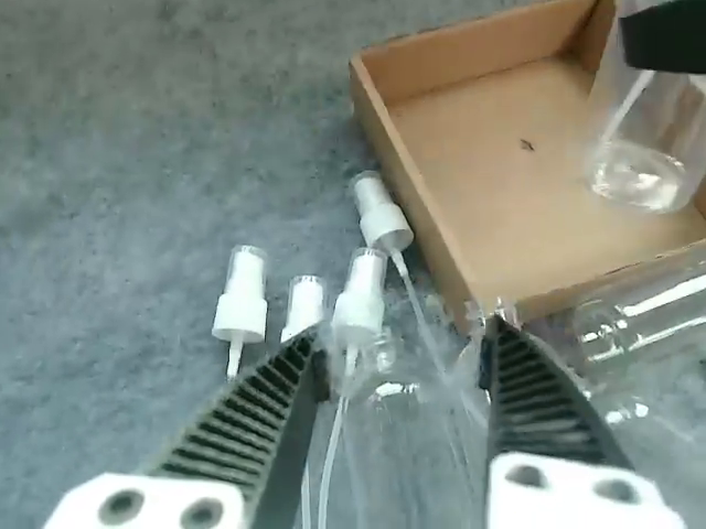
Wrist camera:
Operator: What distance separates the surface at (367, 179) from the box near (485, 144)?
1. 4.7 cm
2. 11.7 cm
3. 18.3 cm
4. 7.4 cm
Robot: 4
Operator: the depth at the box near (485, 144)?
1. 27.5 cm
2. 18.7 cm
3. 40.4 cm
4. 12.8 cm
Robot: 1
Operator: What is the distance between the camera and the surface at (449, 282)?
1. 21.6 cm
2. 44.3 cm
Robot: 1
